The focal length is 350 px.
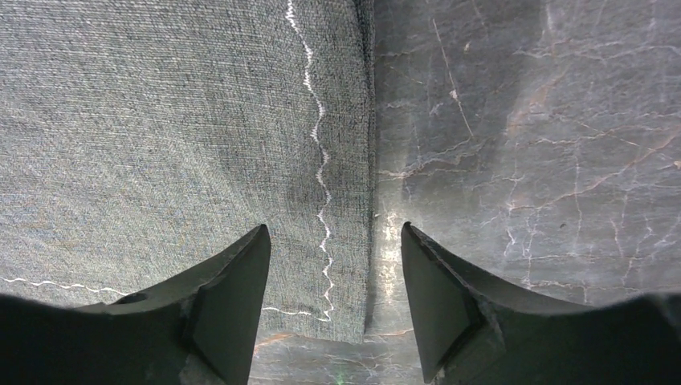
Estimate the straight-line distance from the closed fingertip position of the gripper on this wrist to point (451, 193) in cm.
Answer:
5.4

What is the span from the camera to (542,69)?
11.4 centimetres

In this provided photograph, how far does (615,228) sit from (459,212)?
0.067 m

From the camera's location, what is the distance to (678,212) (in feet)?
0.466

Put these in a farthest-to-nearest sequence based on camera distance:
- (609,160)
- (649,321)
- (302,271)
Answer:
(302,271), (609,160), (649,321)

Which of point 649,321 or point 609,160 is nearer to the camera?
point 649,321

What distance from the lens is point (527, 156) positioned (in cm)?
13.5

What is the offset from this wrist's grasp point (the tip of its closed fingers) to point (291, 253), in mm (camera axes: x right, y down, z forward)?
(-25, 16, 42)

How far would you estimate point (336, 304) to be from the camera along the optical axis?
8.56 inches

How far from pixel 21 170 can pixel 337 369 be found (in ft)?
0.800

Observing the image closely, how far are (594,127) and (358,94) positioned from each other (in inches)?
3.39

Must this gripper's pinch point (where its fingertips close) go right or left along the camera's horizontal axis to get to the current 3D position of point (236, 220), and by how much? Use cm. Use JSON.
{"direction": "left", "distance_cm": 5.2}

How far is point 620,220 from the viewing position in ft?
0.487

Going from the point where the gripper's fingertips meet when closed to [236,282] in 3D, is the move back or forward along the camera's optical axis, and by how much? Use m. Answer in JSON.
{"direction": "back", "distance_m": 0.052}

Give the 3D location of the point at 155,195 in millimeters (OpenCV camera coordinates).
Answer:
(-94, 1, 178)

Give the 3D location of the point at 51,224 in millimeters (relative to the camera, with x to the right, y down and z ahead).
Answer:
(-172, 18, 206)

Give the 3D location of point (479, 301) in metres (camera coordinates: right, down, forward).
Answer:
(0.029, 0.022, 0.072)

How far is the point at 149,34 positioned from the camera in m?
0.125

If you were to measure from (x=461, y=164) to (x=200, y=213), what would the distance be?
0.131 m

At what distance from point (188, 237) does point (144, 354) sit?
0.493 feet

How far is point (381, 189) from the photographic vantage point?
0.155 m

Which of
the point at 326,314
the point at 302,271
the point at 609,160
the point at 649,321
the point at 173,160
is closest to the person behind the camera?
the point at 649,321

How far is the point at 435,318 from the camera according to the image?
9.5 centimetres

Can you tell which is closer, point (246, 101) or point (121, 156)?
point (246, 101)

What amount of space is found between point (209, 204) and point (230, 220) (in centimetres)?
1.4

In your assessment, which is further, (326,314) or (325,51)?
(326,314)

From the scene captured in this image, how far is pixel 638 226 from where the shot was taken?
0.149 meters
